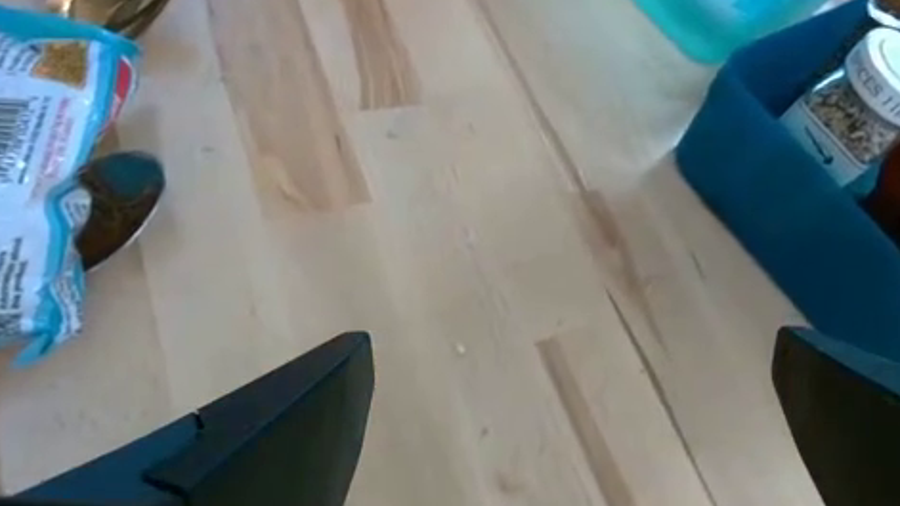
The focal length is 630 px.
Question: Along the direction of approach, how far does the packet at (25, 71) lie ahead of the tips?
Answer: about 0.107 meters

